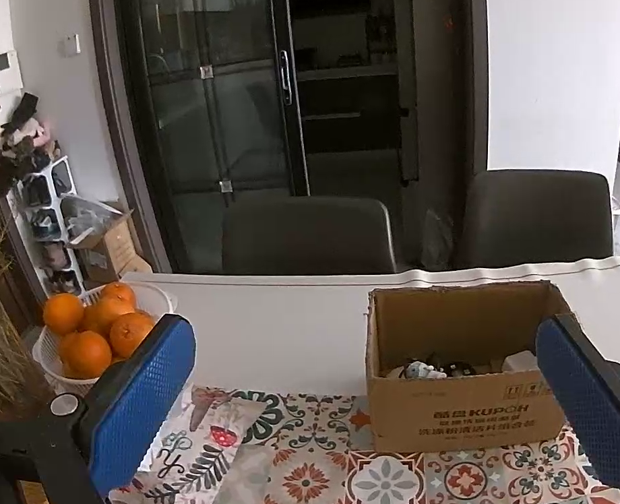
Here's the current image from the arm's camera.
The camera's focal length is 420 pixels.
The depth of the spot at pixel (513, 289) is 0.47 m.
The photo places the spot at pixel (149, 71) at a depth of 1.59 m.
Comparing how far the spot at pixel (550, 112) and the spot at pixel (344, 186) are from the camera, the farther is the spot at pixel (344, 186).
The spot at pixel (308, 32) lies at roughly 3.11 m from the camera.
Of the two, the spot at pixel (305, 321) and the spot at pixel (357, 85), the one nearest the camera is the spot at pixel (305, 321).
